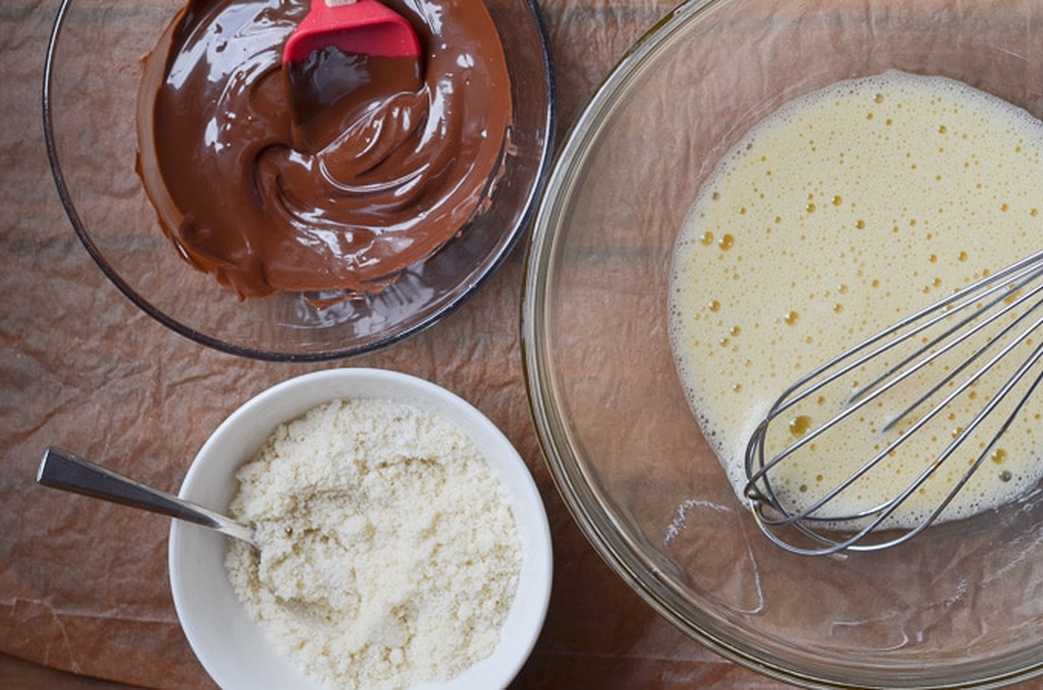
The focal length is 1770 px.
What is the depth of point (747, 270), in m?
0.593
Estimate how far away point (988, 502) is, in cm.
60.2
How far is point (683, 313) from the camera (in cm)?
60.0
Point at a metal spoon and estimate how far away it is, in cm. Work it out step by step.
Pixel: (129, 492)
Endpoints: (40, 462), (252, 534)
Size in the image = √((252 - 40)² + (534 - 462)²) = 224 px
Physical size ≈ 7.3 cm
Distance = focal length · physical size / size in the image = 1770 · 7.3 / 224 = 57.7 cm
